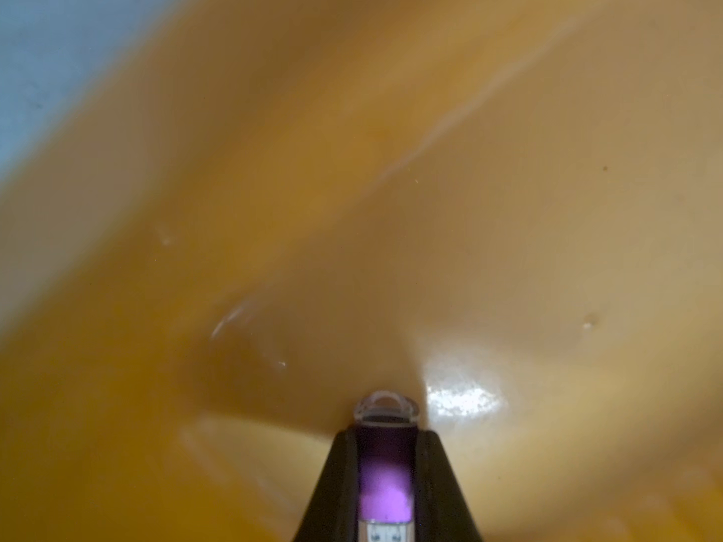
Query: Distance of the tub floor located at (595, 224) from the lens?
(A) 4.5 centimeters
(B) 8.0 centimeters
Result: (B)
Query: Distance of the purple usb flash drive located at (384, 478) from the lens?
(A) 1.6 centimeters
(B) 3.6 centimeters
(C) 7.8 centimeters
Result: (C)
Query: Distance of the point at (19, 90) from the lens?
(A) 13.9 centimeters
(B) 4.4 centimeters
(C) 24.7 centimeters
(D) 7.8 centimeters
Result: (D)
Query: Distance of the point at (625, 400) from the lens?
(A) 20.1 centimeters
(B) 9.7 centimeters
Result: (B)
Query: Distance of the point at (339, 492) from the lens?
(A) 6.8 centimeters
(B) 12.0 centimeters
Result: (A)
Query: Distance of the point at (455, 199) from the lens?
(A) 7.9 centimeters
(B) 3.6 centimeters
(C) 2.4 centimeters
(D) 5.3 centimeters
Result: (A)
